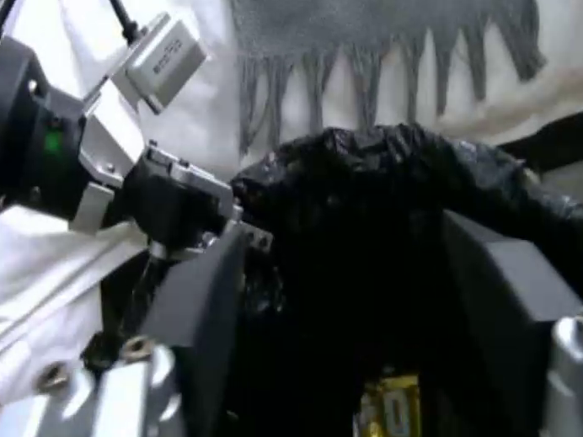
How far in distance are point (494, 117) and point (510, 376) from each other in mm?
586

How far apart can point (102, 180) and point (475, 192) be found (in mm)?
193

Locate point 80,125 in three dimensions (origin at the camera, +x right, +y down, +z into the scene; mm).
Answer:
(-104, -34, 208)

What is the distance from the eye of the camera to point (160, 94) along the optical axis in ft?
0.779

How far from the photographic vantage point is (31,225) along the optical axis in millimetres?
439

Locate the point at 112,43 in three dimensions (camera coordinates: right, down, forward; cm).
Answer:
(-20.2, -15.0, 47.5)

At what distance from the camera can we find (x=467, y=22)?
55.4 centimetres

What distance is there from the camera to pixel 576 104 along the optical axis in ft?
2.140

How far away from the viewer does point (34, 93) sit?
199 millimetres

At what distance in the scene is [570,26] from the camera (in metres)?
0.585

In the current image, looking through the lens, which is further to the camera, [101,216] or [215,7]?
[215,7]

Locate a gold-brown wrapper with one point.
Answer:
[387, 425]

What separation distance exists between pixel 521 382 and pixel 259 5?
470 millimetres

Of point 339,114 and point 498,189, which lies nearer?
point 498,189

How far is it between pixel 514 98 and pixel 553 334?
0.605m

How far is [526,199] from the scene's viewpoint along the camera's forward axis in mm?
194

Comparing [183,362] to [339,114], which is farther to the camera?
[339,114]

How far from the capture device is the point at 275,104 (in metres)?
0.517
